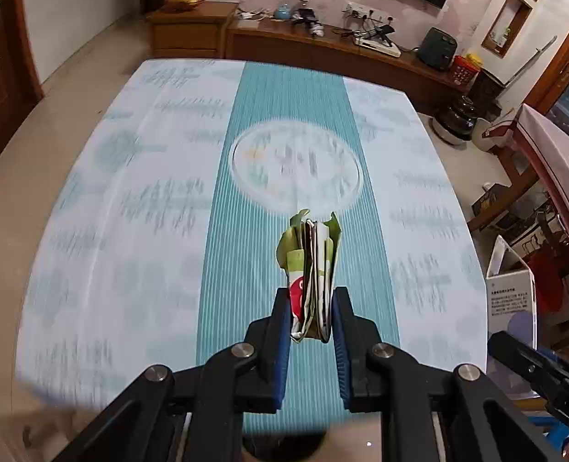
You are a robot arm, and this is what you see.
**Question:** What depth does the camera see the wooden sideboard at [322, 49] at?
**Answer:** 146.3 cm

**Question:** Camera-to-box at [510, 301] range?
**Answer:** 13.7 cm

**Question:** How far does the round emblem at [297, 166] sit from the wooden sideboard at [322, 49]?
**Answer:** 147.8 cm

